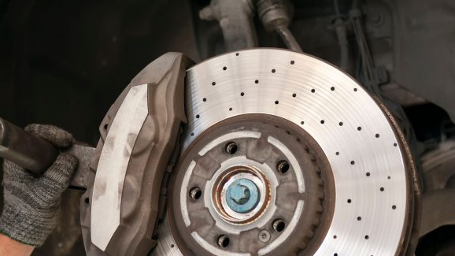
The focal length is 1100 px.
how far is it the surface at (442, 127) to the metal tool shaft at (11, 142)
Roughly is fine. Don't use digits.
sixty-two centimetres
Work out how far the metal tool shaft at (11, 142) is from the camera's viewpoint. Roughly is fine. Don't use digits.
one hundred thirty-four centimetres
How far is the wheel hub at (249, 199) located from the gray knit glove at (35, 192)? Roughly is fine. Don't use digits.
thirty-one centimetres
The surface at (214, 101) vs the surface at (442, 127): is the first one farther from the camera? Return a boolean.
false
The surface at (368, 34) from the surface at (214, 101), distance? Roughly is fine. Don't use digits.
thirty-three centimetres
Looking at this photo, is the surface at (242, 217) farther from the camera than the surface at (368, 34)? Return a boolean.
false
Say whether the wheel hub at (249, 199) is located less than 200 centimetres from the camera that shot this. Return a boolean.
true
